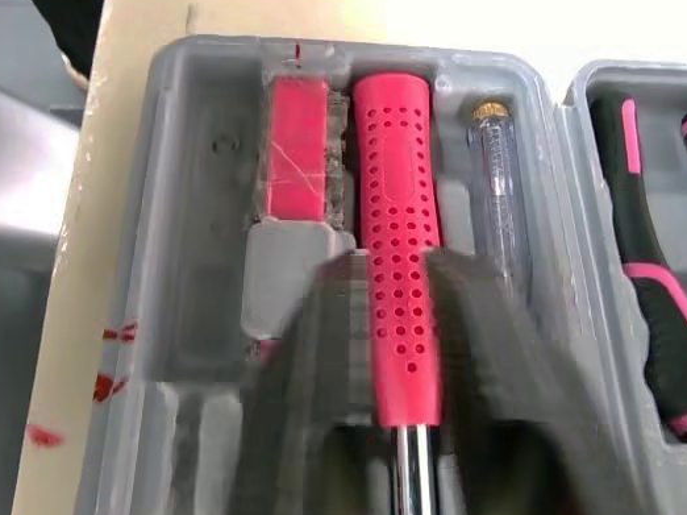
Operator: how far is it the point at column 153, row 391 to the point at column 53, row 441
(in cm) Just the number.
Robot: 3
Operator: how far is it the hammer at column 396, row 223 to the point at column 408, row 133
(in cm) Just the number.
Robot: 3
Operator: how far is it the point at column 467, row 220 to the point at column 359, row 203
(in cm) Just the number.
Robot: 3
Operator: how far is it the point at column 74, row 347 to the point at column 265, row 187
(in cm) Just the number.
Robot: 7
Operator: Need depth of the hammer at column 396, row 223 from the camera. (in cm) Just the number.
Robot: 13
Operator: Let me know the depth of the point at column 53, row 441. (in cm) Just the number.
Robot: 13
